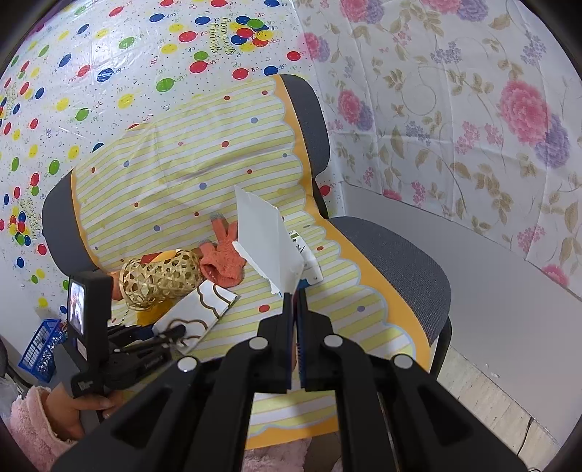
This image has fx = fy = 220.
**Is the point at (214, 212) nearer the camera than the point at (439, 366), or is it the reverse?
Options: the point at (439, 366) | the point at (214, 212)**
the point at (439, 366)

**Is the separation between the point at (373, 227) and the camera under 700 mm?
Options: Yes | No**
Yes

**Is the point at (321, 260) or is the point at (151, 80) the farther one from the camera?
Options: the point at (151, 80) | the point at (321, 260)**
the point at (151, 80)

**How far does the point at (439, 366) sit from the point at (373, 227)?
Options: 656 mm | 272 mm | 423 mm**
272 mm

**Distance of the point at (448, 190) from the lens?
Options: 397 mm | 888 mm | 594 mm**
397 mm

**Say the depth of the point at (409, 420).
Options: 19 mm | 42 mm**
42 mm

